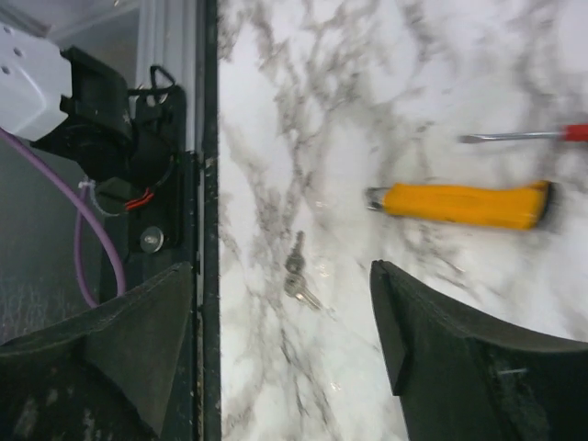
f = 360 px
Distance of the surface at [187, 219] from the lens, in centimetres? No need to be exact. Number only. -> 39
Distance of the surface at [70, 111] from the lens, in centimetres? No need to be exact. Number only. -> 27
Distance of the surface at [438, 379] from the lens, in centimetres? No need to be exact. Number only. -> 8
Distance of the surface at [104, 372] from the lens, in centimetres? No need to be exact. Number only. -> 8
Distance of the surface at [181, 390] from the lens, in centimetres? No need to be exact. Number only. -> 35
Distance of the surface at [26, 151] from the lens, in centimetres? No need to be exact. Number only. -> 29
